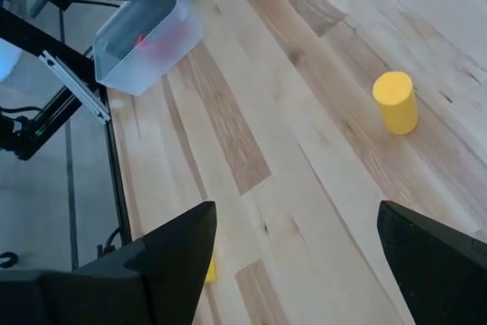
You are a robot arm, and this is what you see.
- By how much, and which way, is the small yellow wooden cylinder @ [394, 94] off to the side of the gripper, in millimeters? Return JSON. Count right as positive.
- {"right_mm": 85}
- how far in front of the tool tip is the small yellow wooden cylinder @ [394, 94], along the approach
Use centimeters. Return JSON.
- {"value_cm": 13.5}
